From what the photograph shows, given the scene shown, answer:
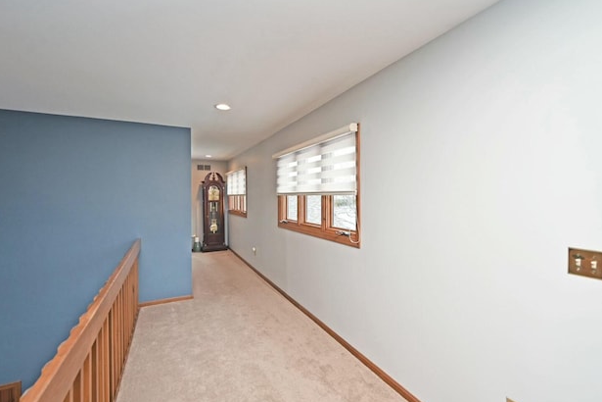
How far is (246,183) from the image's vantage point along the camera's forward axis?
569 centimetres

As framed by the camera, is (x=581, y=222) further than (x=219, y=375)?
No

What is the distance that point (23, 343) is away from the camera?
3179 millimetres

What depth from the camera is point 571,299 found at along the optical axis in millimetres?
1193

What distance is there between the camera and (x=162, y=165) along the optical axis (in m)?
3.82

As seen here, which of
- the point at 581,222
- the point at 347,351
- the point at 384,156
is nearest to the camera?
the point at 581,222

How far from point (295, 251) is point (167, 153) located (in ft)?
6.67

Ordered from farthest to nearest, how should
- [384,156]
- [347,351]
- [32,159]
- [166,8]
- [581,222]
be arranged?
1. [32,159]
2. [347,351]
3. [384,156]
4. [166,8]
5. [581,222]

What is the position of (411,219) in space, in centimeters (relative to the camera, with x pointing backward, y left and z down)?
(-195, -72, 12)

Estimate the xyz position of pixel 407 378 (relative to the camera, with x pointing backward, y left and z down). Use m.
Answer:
(-1.98, -0.70, 1.17)

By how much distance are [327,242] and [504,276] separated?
171 centimetres

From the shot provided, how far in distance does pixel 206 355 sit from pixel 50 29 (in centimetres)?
248

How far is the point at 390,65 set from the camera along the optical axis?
2.10 metres

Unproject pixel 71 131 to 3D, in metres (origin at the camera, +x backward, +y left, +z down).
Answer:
(-3.40, 2.56, -0.77)

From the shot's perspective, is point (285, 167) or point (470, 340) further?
point (285, 167)

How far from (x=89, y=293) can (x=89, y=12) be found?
10.1 feet

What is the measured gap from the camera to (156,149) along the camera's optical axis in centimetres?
379

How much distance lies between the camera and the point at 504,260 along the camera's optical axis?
4.66ft

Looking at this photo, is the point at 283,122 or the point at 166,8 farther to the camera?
the point at 283,122

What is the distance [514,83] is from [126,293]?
314 cm

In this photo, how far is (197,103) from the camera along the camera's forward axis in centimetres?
295

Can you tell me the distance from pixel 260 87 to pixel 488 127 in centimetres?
177

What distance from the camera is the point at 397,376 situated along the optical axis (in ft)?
6.76
